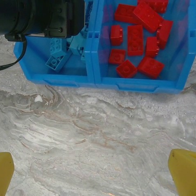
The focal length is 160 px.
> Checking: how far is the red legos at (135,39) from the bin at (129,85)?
12.0 cm.
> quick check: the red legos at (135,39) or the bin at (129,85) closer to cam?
The bin.
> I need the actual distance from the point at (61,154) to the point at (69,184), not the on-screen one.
6.2 cm.
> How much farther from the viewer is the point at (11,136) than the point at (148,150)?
6.0 cm.
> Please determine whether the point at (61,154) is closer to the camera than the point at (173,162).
No.
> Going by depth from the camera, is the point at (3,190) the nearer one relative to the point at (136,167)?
Yes.
